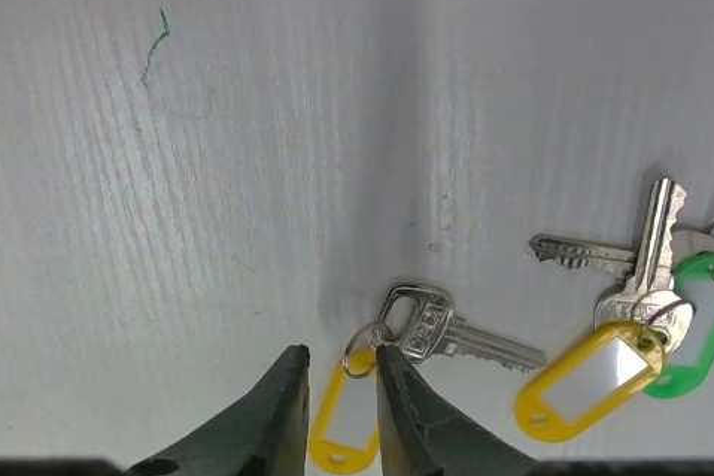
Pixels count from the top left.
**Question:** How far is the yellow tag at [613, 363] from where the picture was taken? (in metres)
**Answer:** 0.169 m

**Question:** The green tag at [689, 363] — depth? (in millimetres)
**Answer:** 172 mm

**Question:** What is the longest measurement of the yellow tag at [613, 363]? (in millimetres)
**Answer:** 48 mm

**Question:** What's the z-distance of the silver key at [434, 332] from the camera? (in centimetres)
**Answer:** 16.7 cm

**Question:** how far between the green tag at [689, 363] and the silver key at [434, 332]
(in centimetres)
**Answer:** 7.8 cm

